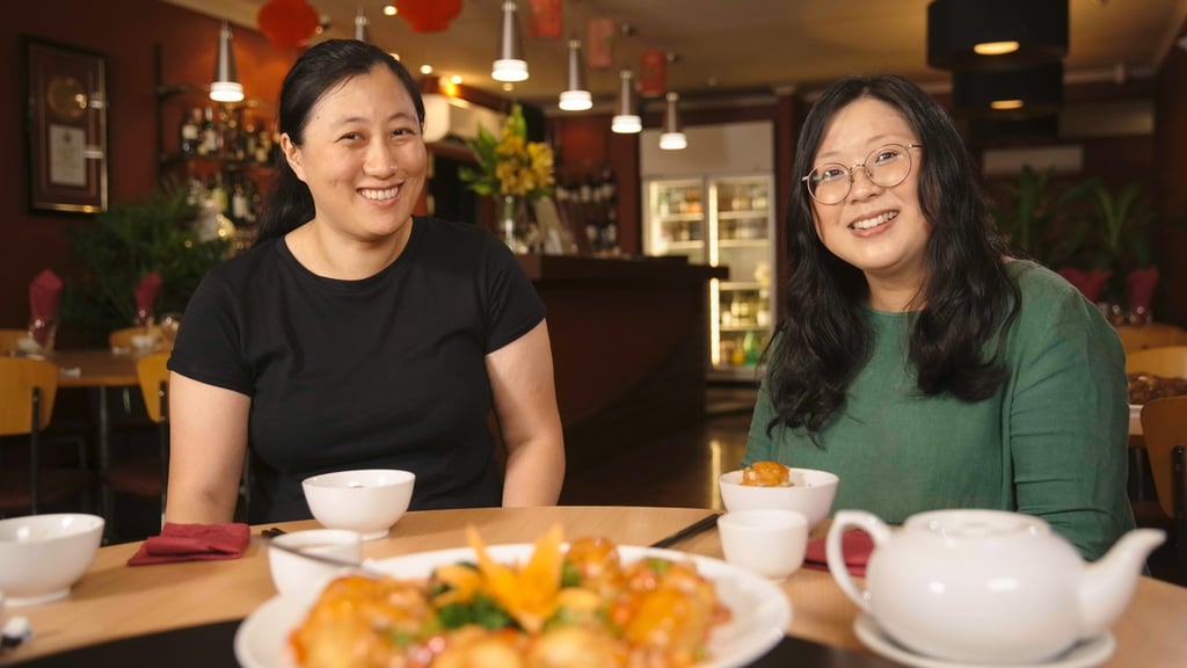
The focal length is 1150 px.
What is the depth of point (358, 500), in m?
1.284
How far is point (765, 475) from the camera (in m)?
1.250
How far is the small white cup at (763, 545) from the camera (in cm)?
106.0
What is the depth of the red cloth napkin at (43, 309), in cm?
449.2
